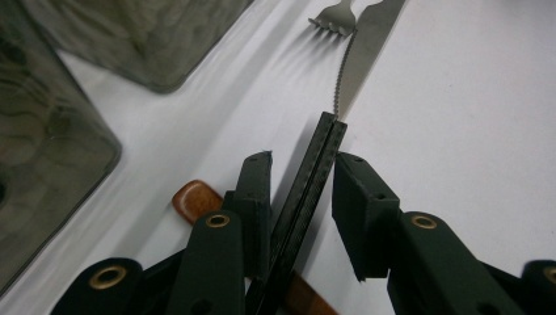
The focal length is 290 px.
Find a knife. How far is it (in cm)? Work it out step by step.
Pixel: (379, 16)
Opposite edges: (347, 47), (374, 61)
Apparent span = √((374 − 347)² + (61 − 47)²) = 30 px
Actual span ≈ 1.8 cm
Distance from the camera = focal length × actual span ÷ apparent span = 290 × 1.8 ÷ 30 = 17.4 cm
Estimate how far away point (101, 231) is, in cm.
11.2
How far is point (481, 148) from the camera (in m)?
0.146
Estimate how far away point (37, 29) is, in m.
0.074
